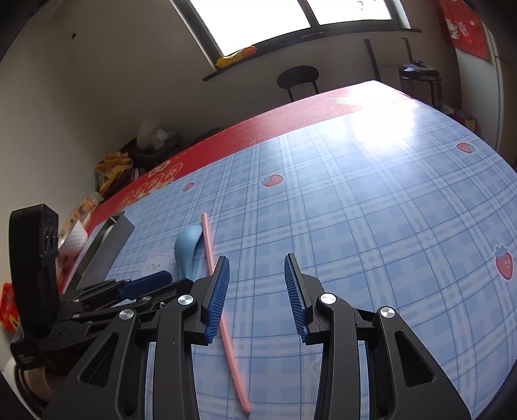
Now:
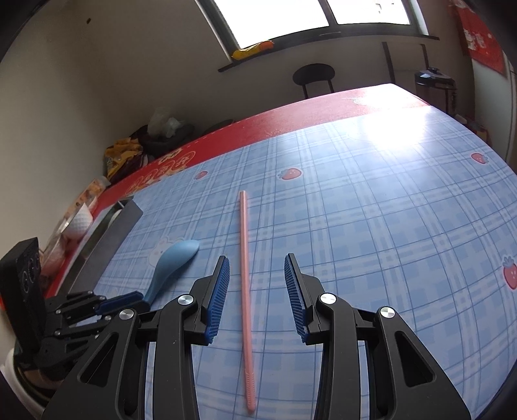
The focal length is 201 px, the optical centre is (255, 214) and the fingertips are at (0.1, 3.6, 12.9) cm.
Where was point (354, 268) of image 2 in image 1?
[336, 271]
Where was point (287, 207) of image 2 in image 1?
[270, 214]
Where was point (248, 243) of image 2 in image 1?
[233, 252]
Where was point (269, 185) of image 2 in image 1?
[252, 193]
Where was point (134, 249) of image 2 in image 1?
[128, 263]
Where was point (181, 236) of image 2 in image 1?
[170, 249]
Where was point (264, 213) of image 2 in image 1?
[247, 221]
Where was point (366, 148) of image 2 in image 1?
[347, 149]
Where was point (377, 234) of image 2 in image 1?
[358, 235]
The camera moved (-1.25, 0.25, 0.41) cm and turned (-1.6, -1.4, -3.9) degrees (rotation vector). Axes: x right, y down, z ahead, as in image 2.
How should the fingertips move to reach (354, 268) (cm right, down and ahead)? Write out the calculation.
Match in image 1: (336, 271)
Lens distortion: too large to triangulate
Depth by eye ≈ 12.8 cm
Right of the camera ≈ 7.2 cm
Down from the camera ≈ 3.9 cm
From the fingertips = (right, down, depth) - fingertips = (7.2, 3.9, 12.8) - (0.1, 3.6, 12.9) = (7.1, 0.3, -0.1) cm
Between the fingers? no
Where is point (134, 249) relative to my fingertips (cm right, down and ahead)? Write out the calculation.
Match in image 1: (128, 263)
Lens distortion: too large to triangulate
Depth by eye ≈ 27.1 cm
Right of the camera ≈ -19.0 cm
Down from the camera ≈ 5.5 cm
From the fingertips = (right, down, depth) - fingertips = (-19.0, 5.5, 27.1) - (0.1, 3.6, 12.9) = (-19.1, 1.9, 14.2) cm
Between the fingers? no
